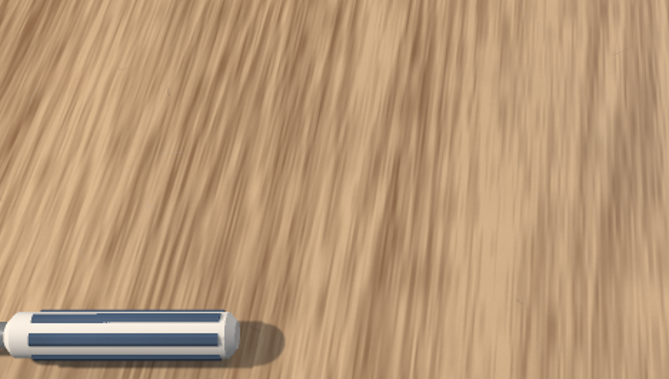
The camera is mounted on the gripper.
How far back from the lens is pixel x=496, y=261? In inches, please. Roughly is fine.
about 14 inches
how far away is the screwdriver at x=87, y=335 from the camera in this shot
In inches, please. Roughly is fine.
about 13 inches
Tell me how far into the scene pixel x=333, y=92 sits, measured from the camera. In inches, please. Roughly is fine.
about 16 inches
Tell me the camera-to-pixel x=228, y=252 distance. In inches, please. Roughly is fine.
about 14 inches
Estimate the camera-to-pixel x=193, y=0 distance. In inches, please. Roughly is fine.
about 17 inches
